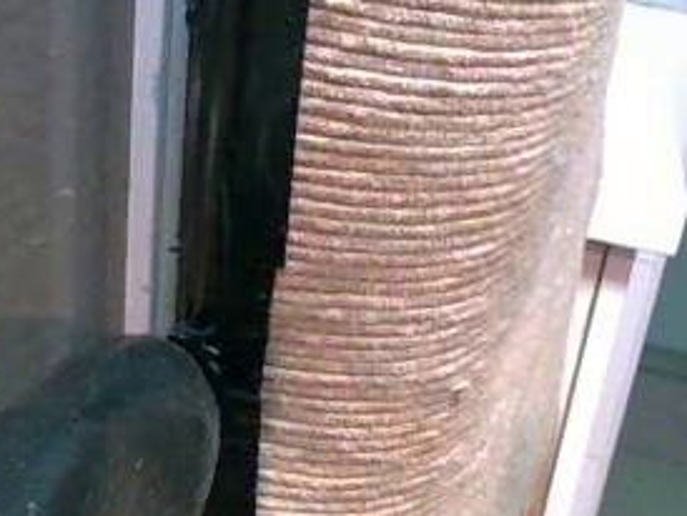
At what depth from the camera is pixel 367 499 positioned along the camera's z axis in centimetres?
11.6

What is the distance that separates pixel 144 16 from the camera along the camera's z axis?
97mm

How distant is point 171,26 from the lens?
0.326 ft

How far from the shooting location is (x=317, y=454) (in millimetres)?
108

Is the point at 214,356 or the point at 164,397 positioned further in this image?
the point at 214,356

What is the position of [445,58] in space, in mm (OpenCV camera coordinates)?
(10, -20, 101)

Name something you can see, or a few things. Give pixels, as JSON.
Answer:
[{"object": "cloth", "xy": [447, 211]}]

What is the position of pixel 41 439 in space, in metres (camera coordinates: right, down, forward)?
(-0.021, 0.013, 0.073)

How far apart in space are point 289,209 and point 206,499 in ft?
0.102

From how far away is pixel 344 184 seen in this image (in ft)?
0.355

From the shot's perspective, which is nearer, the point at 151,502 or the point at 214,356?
the point at 151,502

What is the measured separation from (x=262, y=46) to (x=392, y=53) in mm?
13

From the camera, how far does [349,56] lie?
0.098 m

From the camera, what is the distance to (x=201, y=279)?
118 mm

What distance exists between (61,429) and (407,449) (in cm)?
5.1

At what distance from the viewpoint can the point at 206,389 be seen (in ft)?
0.312
